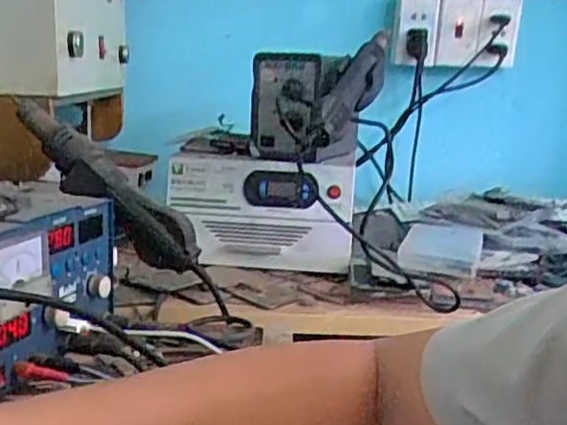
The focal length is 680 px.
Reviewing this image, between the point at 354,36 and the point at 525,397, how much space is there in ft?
3.964

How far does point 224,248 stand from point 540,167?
594 mm

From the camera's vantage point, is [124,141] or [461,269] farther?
[124,141]

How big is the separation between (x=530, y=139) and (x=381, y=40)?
416 millimetres

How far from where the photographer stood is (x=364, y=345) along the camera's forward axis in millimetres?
411

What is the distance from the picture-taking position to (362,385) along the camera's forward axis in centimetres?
38.5

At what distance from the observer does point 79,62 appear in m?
0.813

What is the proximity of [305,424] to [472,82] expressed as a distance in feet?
2.961

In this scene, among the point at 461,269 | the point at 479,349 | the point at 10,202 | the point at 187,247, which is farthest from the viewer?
the point at 461,269

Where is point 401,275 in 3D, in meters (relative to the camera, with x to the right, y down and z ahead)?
(0.137, 0.074, 0.799)

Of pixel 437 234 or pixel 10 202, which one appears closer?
pixel 10 202

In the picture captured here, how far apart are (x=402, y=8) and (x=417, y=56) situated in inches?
3.43

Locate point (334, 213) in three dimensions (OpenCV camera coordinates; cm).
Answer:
(6.4, 0.2, 87.9)

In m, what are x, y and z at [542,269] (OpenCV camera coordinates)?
(0.345, 0.076, 0.929)

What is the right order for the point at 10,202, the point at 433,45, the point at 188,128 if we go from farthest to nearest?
the point at 188,128
the point at 433,45
the point at 10,202

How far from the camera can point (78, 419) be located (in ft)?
0.981

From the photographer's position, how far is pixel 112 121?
1.132m

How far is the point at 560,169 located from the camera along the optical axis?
3.830ft

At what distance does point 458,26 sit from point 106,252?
0.772 m

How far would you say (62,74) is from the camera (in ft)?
2.792

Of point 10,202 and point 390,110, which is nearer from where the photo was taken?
point 10,202

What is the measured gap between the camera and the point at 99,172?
0.644 meters

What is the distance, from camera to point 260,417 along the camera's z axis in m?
0.355
